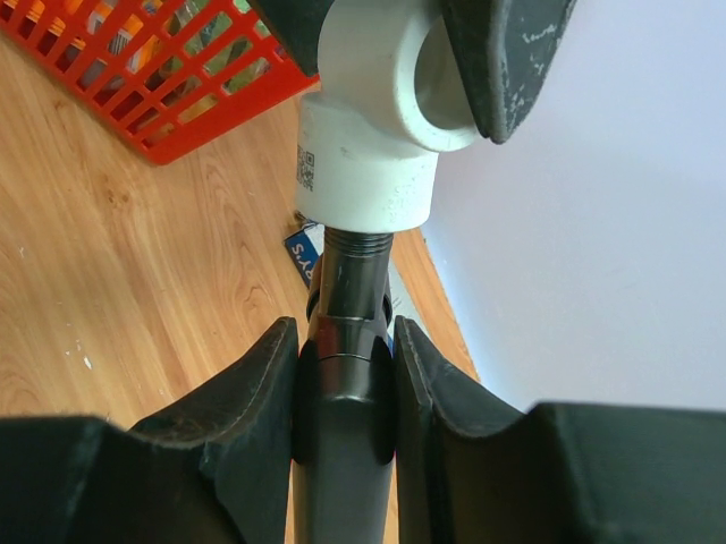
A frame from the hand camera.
viewer distance to the spot at pixel <75, 286>: 308 mm.
nearer the camera, the spot at pixel <26, 277> or the spot at pixel <397, 120>: The spot at pixel <397, 120>.
the spot at pixel <175, 203> z-depth: 388 mm.
the spot at pixel <439, 302> depth (from camera): 685 mm.
camera depth of the spot at pixel <669, 44>: 533 mm.
